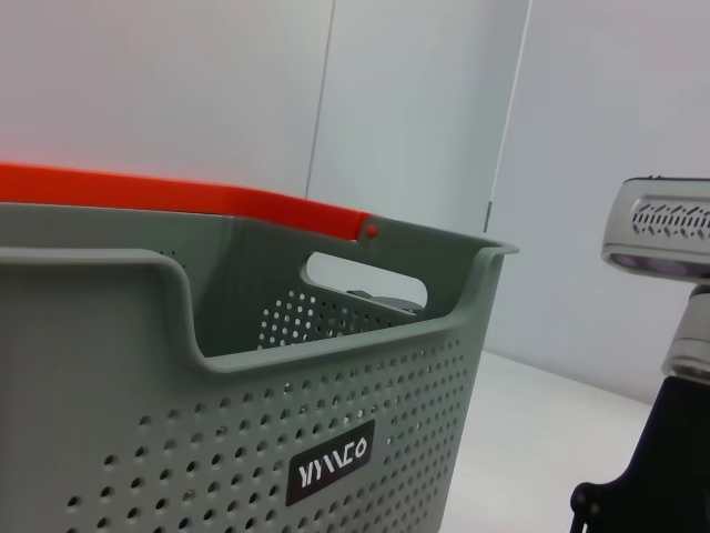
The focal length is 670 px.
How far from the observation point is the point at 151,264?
0.19m

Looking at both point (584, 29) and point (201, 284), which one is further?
point (584, 29)

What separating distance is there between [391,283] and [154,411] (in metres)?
0.63

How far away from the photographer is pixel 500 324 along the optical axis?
0.95m

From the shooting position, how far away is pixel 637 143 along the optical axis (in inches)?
32.77

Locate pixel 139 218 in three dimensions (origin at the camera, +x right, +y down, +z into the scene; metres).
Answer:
(-0.147, -0.038, 0.481)

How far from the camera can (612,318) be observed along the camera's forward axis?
864 mm

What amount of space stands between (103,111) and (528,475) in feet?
1.41

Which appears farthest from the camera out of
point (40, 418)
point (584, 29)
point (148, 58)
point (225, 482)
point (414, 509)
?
point (584, 29)

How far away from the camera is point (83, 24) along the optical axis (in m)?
0.43

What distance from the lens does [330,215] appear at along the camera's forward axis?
1.691 ft

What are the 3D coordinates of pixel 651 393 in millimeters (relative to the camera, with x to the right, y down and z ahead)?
(376, 152, 845)

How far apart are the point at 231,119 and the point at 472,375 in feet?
0.92

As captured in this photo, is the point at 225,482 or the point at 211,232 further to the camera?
the point at 211,232

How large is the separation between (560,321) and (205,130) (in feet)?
1.88

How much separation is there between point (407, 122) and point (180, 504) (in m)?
0.57

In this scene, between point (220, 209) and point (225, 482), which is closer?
point (225, 482)

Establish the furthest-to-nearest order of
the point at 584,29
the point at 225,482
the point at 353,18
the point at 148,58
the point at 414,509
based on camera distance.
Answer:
1. the point at 584,29
2. the point at 353,18
3. the point at 148,58
4. the point at 414,509
5. the point at 225,482

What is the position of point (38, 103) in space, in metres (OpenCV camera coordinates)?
(-0.189, -0.103, 0.418)

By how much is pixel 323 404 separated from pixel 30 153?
10.60 inches

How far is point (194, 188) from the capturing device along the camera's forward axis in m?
0.52

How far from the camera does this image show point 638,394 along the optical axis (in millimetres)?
853

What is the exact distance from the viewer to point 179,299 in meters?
0.20
